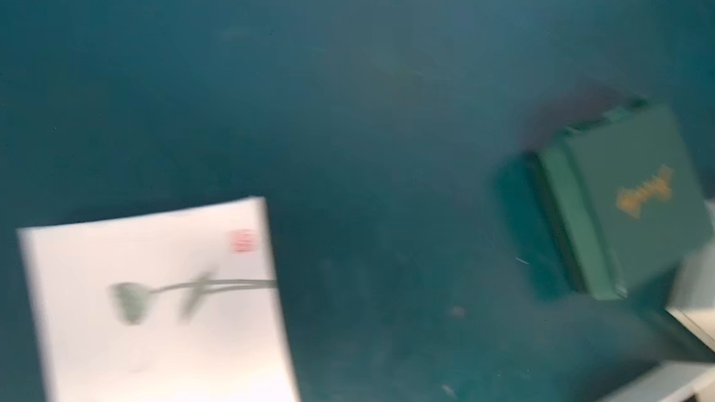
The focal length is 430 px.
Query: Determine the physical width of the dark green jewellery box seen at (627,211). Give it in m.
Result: 0.085 m
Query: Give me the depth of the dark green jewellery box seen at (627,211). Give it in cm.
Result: 22.7 cm
